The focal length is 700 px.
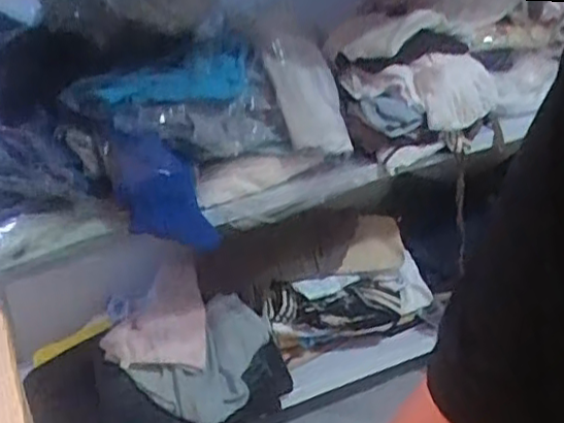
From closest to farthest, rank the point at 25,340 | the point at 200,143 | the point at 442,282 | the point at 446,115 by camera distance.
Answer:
1. the point at 200,143
2. the point at 446,115
3. the point at 25,340
4. the point at 442,282

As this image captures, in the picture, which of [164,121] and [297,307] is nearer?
[164,121]

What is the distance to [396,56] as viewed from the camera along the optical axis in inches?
51.87

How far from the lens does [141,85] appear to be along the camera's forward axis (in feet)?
3.535

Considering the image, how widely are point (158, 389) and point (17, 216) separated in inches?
17.81

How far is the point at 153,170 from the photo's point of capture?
102.6 cm

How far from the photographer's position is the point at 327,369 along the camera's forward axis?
1.464 meters

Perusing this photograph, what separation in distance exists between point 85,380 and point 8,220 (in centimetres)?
37.3

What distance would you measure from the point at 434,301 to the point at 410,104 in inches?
20.13

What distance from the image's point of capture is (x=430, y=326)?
155.4 cm

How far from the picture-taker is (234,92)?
3.850 feet

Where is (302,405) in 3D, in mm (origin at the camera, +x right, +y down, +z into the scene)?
(43, 405, 1452)

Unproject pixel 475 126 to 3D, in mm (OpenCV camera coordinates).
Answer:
(377, -165, 1346)

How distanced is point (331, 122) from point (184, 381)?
1.837 feet

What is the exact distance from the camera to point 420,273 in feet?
5.198

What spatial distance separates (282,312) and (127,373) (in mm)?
335

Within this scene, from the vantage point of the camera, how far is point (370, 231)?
1543 millimetres

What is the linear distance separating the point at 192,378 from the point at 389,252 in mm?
514

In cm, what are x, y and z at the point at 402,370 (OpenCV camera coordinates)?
(26.5, 35.0, 152.3)

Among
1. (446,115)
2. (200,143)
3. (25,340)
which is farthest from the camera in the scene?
(25,340)

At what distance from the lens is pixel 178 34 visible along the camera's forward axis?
1202 millimetres

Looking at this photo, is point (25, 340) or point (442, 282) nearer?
point (25, 340)

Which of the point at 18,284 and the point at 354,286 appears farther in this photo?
the point at 354,286
